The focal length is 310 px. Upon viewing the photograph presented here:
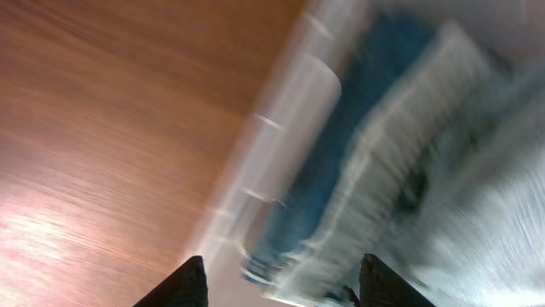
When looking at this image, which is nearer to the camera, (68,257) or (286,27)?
(286,27)

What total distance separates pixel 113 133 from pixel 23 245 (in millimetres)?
146

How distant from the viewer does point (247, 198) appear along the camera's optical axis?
0.297 meters

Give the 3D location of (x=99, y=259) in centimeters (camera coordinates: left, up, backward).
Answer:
(17.0, -10.3, -31.1)

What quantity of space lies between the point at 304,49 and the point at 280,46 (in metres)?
0.022

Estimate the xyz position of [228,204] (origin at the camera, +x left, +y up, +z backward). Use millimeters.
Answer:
(41, -49, -299)

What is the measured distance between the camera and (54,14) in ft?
0.992

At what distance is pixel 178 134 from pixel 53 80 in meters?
0.129

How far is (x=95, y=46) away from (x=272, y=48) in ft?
0.543

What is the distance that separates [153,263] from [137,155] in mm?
106

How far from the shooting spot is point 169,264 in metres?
0.306

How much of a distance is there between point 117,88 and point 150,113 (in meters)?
0.039

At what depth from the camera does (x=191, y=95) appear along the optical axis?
29.6 centimetres

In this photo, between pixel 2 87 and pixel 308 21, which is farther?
pixel 2 87

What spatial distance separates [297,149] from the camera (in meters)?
0.291

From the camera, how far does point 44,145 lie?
31.0 centimetres

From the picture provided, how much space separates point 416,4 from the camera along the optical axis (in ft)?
0.908

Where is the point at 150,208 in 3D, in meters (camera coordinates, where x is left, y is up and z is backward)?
(0.117, -0.053, -0.305)

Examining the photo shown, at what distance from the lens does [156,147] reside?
301 mm

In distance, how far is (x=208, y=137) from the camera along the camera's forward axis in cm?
29.7
